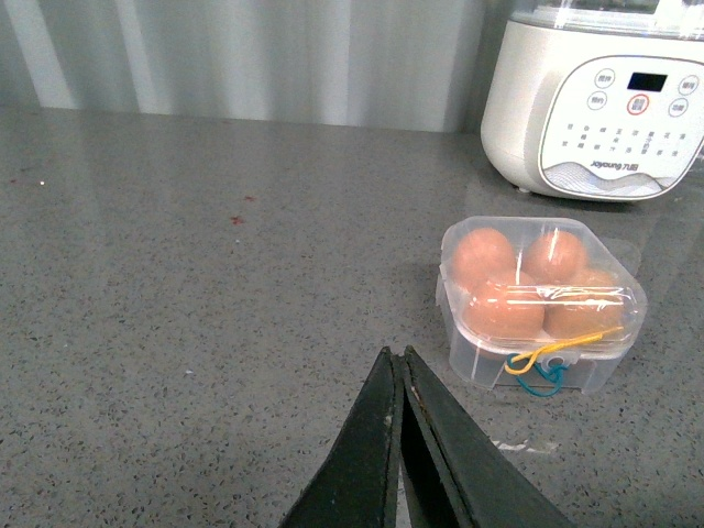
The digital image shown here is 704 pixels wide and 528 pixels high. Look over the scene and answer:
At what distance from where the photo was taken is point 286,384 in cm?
24.4

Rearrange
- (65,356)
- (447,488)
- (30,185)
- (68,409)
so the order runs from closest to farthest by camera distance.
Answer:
(447,488) → (68,409) → (65,356) → (30,185)

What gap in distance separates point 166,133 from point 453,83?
428 millimetres

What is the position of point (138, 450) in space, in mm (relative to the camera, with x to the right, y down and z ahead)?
(-101, 85, 206)

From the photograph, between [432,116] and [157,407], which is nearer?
[157,407]

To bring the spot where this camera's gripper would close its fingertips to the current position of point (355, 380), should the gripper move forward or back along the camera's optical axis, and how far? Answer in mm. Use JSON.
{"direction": "forward", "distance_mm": 146}

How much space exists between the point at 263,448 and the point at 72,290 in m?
0.195

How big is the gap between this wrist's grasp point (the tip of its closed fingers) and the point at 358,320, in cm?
19.2

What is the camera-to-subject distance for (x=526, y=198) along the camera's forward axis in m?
0.485

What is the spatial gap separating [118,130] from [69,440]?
0.553 meters

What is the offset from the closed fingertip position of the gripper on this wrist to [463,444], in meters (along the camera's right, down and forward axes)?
(0.009, 0.006, -0.033)

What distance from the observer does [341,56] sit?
64.5 cm

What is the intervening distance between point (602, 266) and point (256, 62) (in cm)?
58.4

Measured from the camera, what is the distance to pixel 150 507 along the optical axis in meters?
0.184

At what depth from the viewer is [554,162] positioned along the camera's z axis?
0.432 metres

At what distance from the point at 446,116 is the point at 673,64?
1.089ft

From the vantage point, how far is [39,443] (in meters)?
0.207

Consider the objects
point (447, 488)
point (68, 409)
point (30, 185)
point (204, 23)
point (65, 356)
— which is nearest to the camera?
point (447, 488)

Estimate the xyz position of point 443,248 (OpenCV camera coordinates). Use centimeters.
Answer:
(5.6, -1.4, 26.7)

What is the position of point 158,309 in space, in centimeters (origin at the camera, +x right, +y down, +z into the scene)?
(-12.9, 2.6, 29.4)

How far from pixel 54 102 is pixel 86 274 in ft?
1.822

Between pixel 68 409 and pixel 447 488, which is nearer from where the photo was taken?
pixel 447 488

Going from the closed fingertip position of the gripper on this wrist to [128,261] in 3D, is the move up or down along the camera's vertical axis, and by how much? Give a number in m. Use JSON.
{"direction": "up", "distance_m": 0.029}

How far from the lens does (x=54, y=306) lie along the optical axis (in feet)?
0.954

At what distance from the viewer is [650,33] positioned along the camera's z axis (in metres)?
0.403

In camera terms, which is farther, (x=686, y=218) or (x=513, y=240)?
(x=686, y=218)

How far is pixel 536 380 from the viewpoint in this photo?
24.5 centimetres
